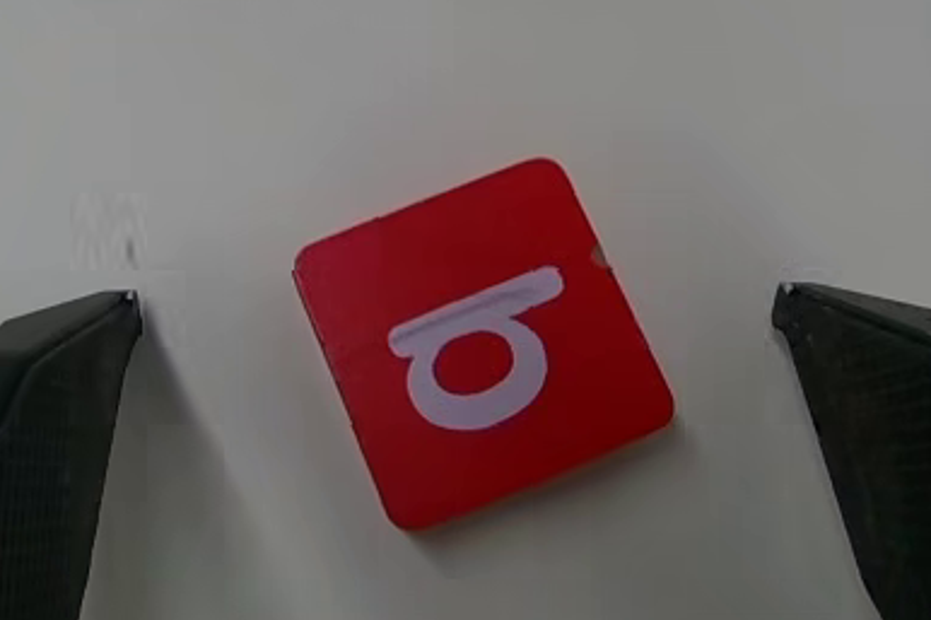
The width across the red block works out to 2.9 cm.
